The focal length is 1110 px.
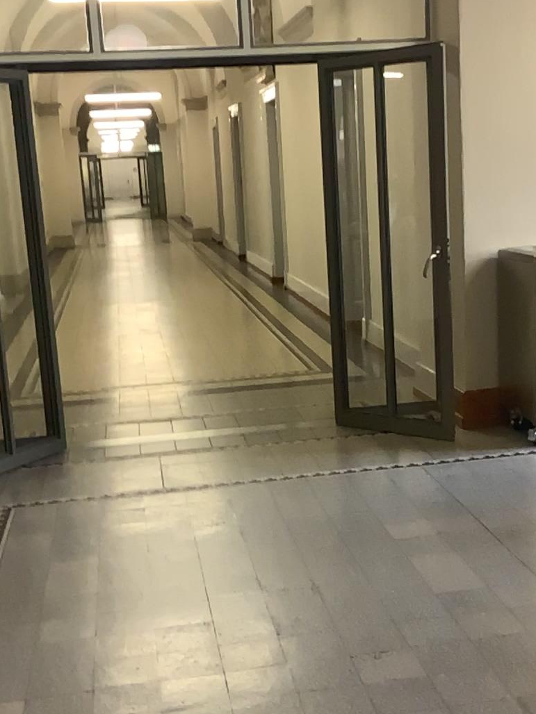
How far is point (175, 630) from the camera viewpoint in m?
3.74

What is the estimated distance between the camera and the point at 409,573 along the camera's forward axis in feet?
13.5

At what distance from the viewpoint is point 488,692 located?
10.4 feet

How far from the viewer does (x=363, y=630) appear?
366 cm

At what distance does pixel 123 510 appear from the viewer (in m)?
5.00

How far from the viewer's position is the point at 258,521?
4.77 meters

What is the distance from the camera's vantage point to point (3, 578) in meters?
4.32

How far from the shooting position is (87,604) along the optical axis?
4.01 meters
